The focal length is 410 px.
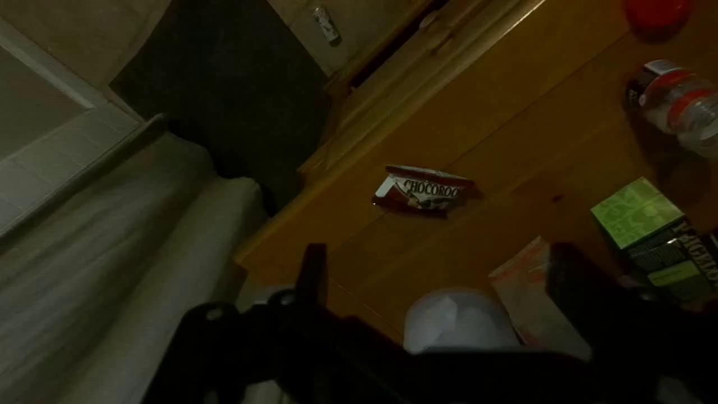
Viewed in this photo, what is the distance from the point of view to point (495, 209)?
1.722 feet

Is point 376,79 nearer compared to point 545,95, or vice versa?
point 545,95

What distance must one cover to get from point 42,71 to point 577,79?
5.308 ft

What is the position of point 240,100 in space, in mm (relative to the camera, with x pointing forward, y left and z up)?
(1398, 411, 356)

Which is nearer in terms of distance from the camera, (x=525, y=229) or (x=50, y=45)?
(x=525, y=229)

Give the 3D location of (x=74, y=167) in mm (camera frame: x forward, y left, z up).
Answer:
(1260, 879, 115)

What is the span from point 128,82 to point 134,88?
2.8 cm

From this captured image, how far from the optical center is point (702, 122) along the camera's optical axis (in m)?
0.330

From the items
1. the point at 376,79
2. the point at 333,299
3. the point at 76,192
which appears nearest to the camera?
the point at 333,299

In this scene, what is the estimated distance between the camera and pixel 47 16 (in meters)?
1.325

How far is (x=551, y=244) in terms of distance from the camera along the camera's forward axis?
0.536 metres

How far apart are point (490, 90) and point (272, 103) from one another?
1.079 m

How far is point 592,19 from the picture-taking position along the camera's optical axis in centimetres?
39.7

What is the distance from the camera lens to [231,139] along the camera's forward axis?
1484mm

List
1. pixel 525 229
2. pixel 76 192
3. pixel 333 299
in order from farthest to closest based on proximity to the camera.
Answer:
pixel 76 192, pixel 333 299, pixel 525 229

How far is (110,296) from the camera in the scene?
102.5cm

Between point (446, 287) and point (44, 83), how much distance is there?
1508mm

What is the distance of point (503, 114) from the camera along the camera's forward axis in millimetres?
455

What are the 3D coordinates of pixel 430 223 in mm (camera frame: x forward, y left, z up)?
(544, -91, -24)

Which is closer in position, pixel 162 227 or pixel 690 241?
pixel 690 241

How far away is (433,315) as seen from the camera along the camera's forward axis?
60.2cm

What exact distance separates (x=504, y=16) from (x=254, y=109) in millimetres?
1121

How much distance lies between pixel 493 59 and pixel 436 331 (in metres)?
0.365
